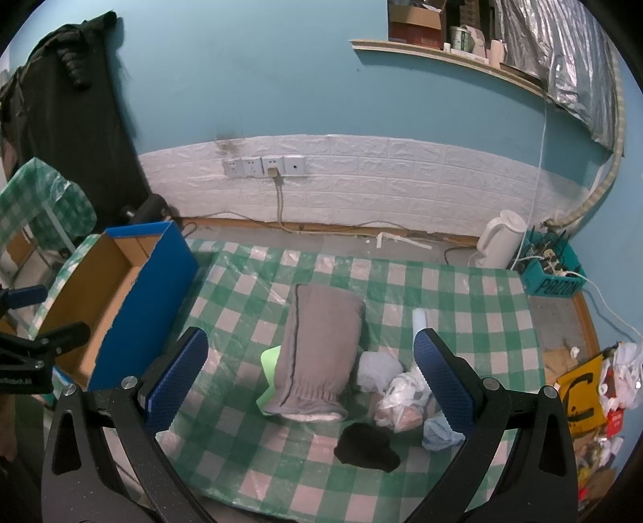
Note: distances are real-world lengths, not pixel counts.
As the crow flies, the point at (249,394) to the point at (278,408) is 3 inches.
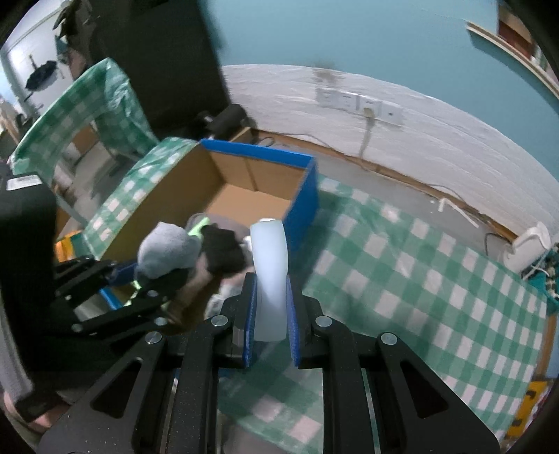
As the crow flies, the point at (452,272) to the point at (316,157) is 32 inches.
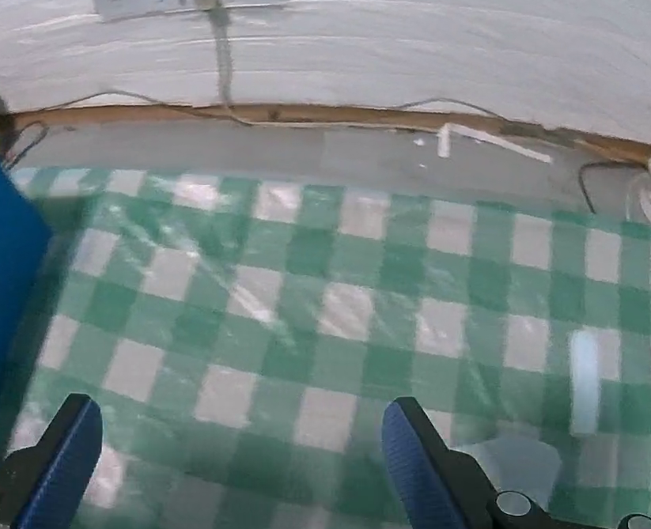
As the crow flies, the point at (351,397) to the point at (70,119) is 39 inches.
